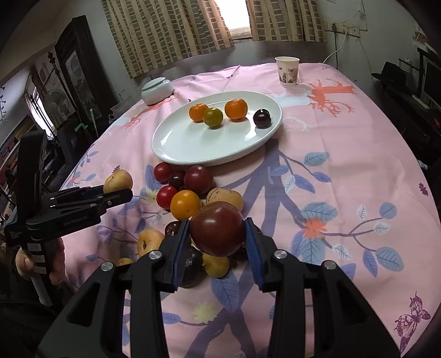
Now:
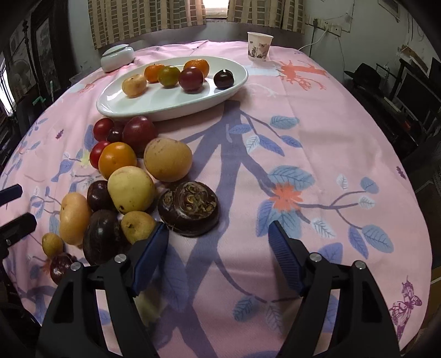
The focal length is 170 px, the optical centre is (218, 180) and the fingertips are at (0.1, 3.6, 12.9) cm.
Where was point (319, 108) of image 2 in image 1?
[347, 137]
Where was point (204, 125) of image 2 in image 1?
[250, 168]
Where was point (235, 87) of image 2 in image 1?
[273, 130]
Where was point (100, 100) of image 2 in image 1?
[154, 144]
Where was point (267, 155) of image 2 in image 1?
[301, 194]
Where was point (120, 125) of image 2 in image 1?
[178, 171]
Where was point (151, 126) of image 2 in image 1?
[207, 173]
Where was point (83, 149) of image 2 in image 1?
[145, 188]
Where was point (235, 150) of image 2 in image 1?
[276, 191]
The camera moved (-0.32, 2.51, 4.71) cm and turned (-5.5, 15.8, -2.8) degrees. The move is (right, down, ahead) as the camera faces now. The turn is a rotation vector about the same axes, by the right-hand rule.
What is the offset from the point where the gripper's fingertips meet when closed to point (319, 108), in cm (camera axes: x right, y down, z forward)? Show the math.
In image 1: (347, 137)
Lens distortion: too large to triangulate
Estimated depth ≈ 21.1 cm
Right of the camera ≈ 15.5 cm
Down from the camera ≈ -11.0 cm
Offset = (right, down, depth) - fingertips = (15.5, -11.0, 21.1) - (0.1, 3.6, 12.9) = (15.4, -14.6, 8.2) cm
Between the fingers? no
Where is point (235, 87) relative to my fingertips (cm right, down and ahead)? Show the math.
In image 1: (273, 130)
Lens distortion: too large to triangulate
Estimated depth ≈ 18.9 cm
Right of the camera ≈ 2.2 cm
Down from the camera ≈ -11.5 cm
Offset = (right, down, depth) - fingertips = (2.2, -11.5, 18.9) - (0.1, 3.6, 12.9) = (2.1, -15.1, 6.0) cm
Between the fingers? no
